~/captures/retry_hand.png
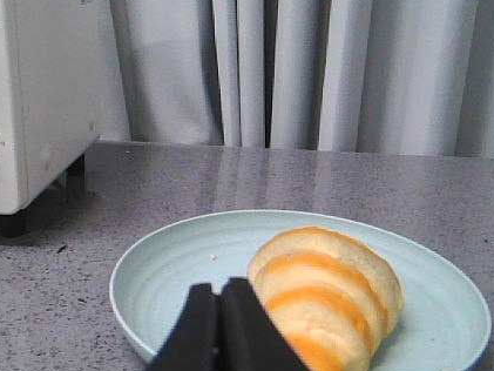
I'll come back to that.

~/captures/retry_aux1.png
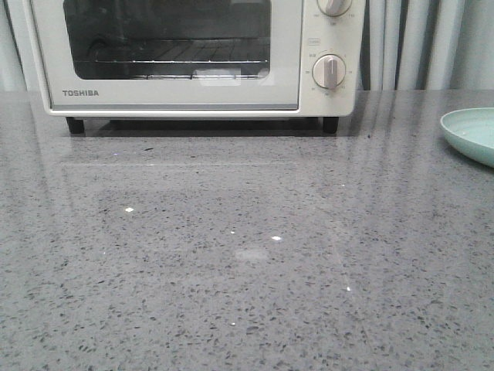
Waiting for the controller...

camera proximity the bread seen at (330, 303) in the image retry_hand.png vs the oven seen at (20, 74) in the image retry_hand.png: The bread.
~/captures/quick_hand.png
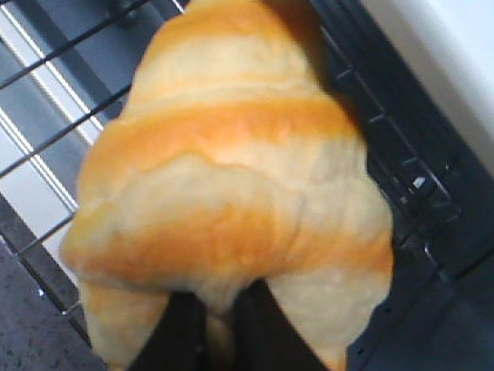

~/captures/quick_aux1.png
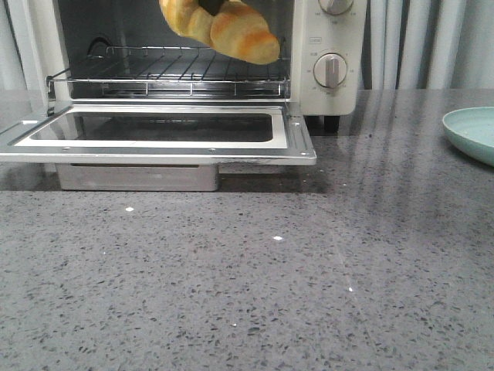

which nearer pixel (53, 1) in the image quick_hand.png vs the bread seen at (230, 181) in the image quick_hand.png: The bread seen at (230, 181) in the image quick_hand.png.
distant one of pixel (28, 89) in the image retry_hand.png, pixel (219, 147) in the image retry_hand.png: Pixel (219, 147) in the image retry_hand.png.
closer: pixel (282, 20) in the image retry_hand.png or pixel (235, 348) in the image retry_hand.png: Pixel (235, 348) in the image retry_hand.png.
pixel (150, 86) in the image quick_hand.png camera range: 12.1 cm.
